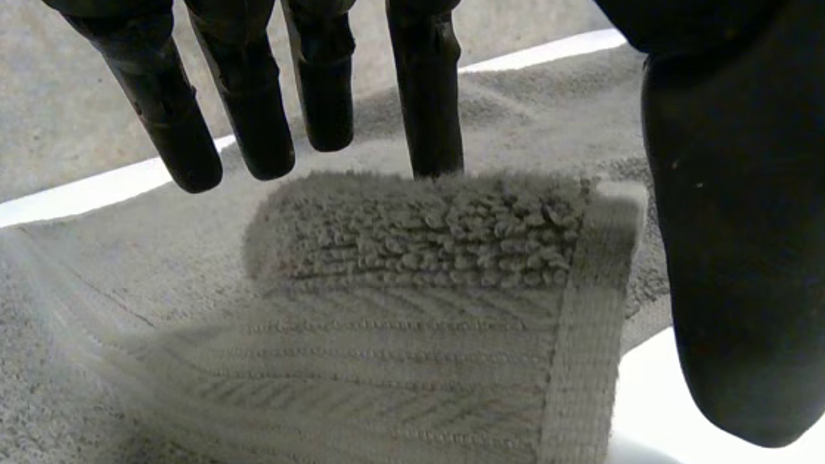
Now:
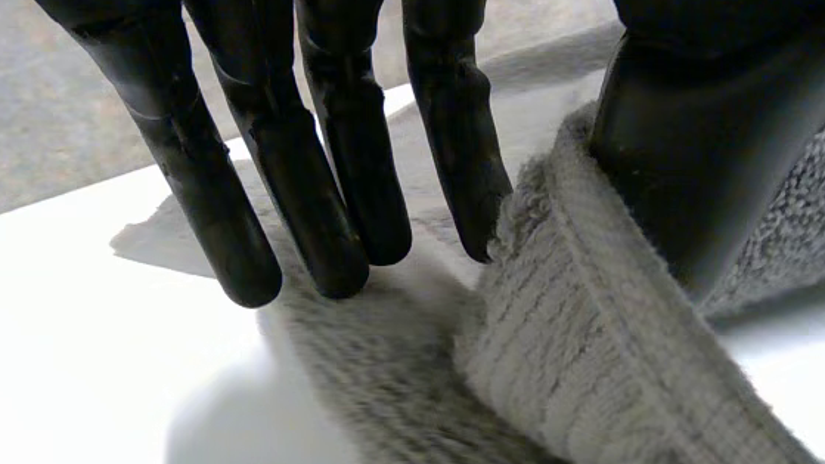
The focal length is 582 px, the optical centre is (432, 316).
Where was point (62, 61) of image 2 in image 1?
out of view
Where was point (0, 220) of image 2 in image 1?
out of view
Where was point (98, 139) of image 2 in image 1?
out of view
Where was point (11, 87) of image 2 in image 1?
out of view
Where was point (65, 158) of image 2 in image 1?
out of view
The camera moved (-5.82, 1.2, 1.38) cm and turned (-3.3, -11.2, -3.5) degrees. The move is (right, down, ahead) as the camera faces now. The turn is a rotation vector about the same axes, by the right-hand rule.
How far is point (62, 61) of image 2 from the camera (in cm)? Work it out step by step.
In image 1: out of view, so can't triangulate
Depth ≈ 55.3 cm
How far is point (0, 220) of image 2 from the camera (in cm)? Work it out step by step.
In image 1: out of view, so can't triangulate
Depth ≈ 51.8 cm
